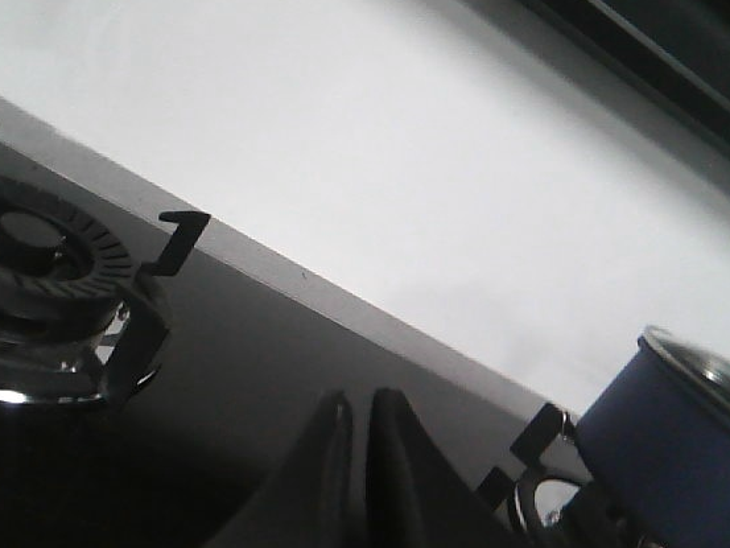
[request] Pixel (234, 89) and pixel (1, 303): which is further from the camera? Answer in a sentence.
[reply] It would be pixel (234, 89).
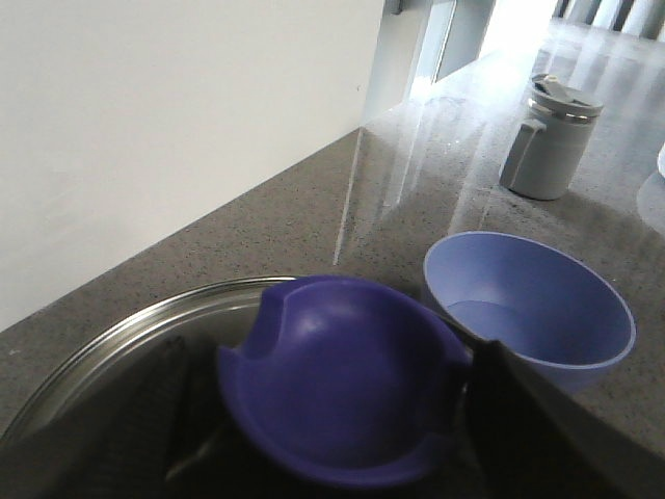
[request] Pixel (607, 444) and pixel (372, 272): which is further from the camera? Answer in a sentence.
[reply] It would be pixel (372, 272).
